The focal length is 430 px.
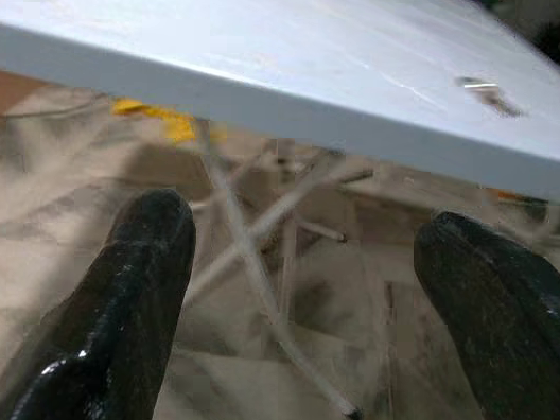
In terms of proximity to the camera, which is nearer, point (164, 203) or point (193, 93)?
point (164, 203)

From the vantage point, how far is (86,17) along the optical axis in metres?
0.346

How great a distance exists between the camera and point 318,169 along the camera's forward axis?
1.942 feet

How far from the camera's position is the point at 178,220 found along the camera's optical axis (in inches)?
3.53

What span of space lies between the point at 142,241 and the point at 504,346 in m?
0.063

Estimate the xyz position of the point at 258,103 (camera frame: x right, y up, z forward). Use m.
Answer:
(-0.016, 0.078, 0.316)

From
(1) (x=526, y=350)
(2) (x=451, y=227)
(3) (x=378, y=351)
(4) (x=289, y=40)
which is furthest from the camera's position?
(3) (x=378, y=351)

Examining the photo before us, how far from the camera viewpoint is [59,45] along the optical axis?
1.010 ft

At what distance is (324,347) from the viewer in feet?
3.161

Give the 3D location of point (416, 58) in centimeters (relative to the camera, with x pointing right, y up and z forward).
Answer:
(14.5, 16.1, 45.4)

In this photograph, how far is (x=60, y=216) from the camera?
1.099 metres

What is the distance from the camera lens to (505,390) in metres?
0.070

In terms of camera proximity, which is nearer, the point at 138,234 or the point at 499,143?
the point at 138,234

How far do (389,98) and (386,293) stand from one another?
0.850 m

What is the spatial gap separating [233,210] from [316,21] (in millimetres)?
292

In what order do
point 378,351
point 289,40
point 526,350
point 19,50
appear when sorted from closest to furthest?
point 526,350
point 19,50
point 289,40
point 378,351

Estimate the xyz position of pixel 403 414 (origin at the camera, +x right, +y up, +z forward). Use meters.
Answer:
(0.256, -0.423, 0.891)

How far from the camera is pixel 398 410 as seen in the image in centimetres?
89.5

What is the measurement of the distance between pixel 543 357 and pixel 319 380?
876mm

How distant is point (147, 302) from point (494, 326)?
58mm

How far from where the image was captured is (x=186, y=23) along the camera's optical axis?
0.381m

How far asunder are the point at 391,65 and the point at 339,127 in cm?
14.2
